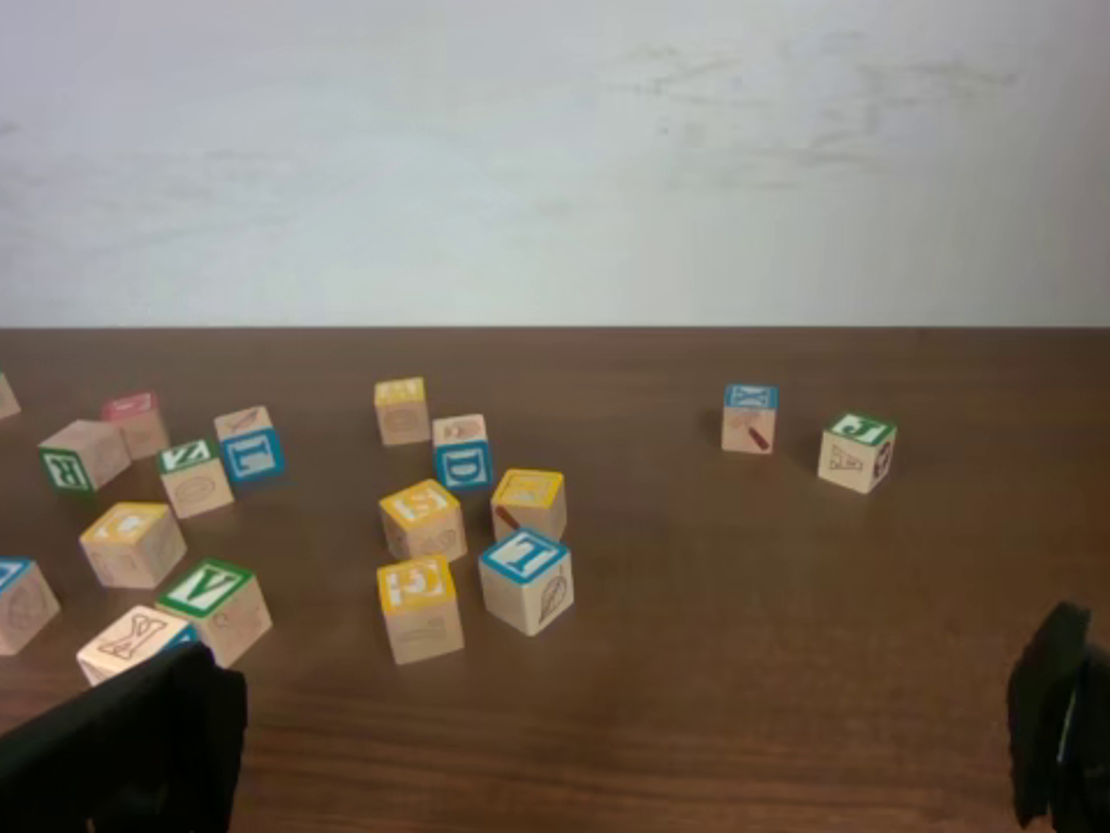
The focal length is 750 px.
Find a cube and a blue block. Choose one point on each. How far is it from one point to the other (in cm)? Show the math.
Cube: pixel (216, 600), depth ≈ 31.5 cm
Blue block: pixel (253, 454), depth ≈ 44.3 cm
Difference in the image plane ≈ 6.9 cm
Depth difference = 44.3 - 31.5 = 12.8 cm
Straight-line distance = √(difference in the image plane² + depth difference²) = √(6.9² + 12.8²) = 14.5 cm
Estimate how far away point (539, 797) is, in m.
0.264
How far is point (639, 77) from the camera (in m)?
0.535
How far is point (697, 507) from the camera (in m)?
0.407
